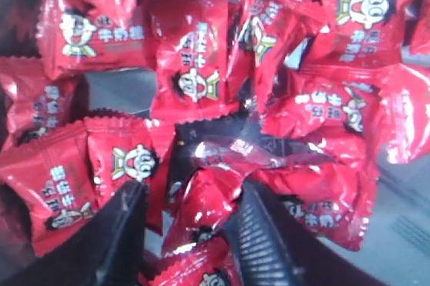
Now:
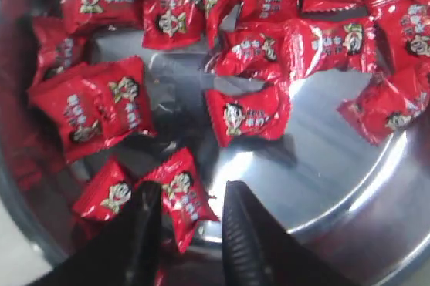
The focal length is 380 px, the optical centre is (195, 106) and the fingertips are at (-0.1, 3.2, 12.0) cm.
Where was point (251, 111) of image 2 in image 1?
[316, 206]
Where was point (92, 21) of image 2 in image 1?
[81, 66]
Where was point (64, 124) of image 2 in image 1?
[41, 205]
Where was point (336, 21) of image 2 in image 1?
out of view
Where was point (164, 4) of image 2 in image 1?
[188, 59]
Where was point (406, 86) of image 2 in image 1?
out of view
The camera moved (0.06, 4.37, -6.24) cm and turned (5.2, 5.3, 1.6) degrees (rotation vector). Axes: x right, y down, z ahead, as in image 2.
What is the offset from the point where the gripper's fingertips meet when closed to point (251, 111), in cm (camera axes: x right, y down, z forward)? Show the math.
Same point in image 1: (316, 206)
Lens distortion: small
Without the rotation = (316, 206) rotated by (-5.2, -5.3, -1.6) degrees = (284, 238)
Parallax in y = 238 − 111 = 127 px
Pixels from centre = 238 − 106 = 132 px
Depth = (focal length × move down − pixels from centre × move ahead) / parallax = (380 × 4.37 − 132 × (-6.24)) / 127 = (1660.6 − (-823.68)) / 127 = 2484.28 / 127 = 19.6 cm
Right of the camera = (x − centre x) × depth / focal length = (251 − 195) × 19.6 / 380 = 2.9 cm
Down from the camera = (y − centre y) × depth / focal length = (111 − 106) × 19.6 / 380 = 0.3 cm
From the fingertips = (right, down, depth) − fingertips = (2.9, 0.3, 19.6) − (-0.1, 3.2, 12.0) = (3.0, -2.9, 7.6) cm
Between the fingers? no
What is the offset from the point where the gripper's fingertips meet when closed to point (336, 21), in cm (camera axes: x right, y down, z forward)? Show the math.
Same point in image 1: out of view, so can't triangulate
Depth by eye ≈ 19.4 cm
Right of the camera = (x − centre x) × depth / focal length = (336 − 195) × 19.4 / 380 = 7.2 cm
Down from the camera = (y − centre y) × depth / focal length = (21 − 106) × 19.4 / 380 = -4.3 cm
From the fingertips = (right, down, depth) − fingertips = (7.2, -4.3, 19.4) − (-0.1, 3.2, 12.0) = (7.3, -7.5, 7.4) cm
Between the fingers? no
